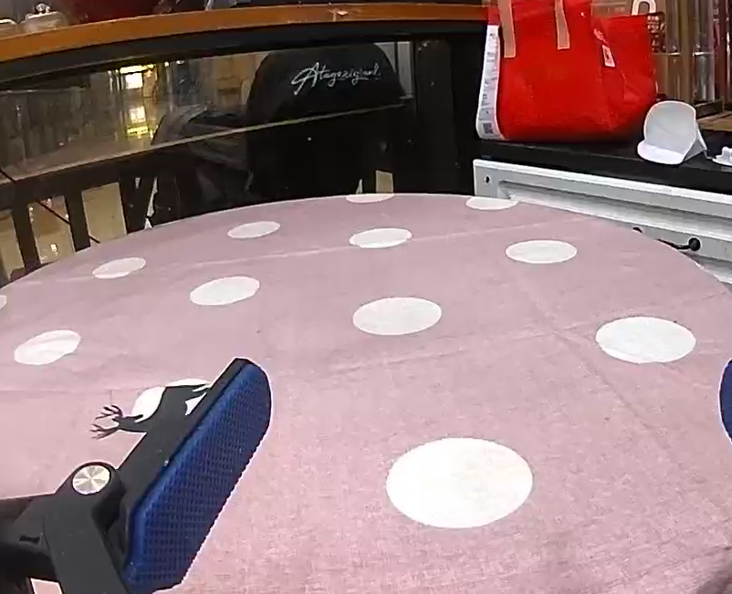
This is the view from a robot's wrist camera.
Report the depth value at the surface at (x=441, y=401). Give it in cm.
Roughly 34cm.
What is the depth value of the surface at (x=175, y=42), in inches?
Roughly 26in.
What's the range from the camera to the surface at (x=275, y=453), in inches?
Roughly 12in.
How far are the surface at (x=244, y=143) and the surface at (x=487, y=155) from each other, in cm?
Roughly 72cm.
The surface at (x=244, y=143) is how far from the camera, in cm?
Roughly 142cm.
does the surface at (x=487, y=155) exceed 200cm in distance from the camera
No.
